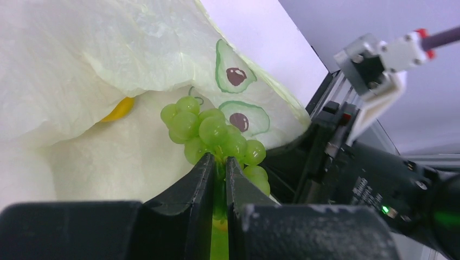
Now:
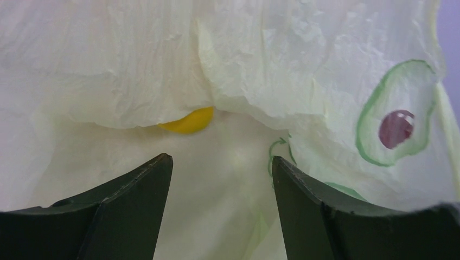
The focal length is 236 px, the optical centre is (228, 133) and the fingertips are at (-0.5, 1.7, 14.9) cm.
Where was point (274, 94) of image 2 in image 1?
[156, 78]
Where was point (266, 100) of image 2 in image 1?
[153, 84]
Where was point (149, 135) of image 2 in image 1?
[102, 128]
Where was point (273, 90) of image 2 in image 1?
[154, 76]
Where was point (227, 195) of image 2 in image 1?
[172, 146]
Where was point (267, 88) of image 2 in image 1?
[150, 76]
